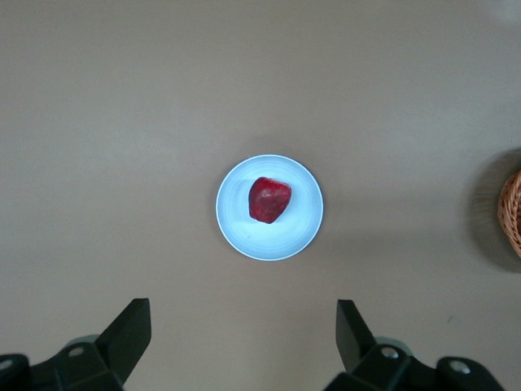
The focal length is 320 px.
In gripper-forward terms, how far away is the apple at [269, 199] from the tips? The along-axis distance from the fingertips to the apple at [269, 199] works out to 380 mm.
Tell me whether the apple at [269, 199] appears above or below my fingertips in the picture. In the picture, the apple at [269, 199] is above the fingertips.
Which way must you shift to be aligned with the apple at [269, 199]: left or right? Relative to the end effector, the apple at [269, 199] falls on the right.
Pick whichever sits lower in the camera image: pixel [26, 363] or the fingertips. In the camera image, pixel [26, 363] appears lower than the fingertips.
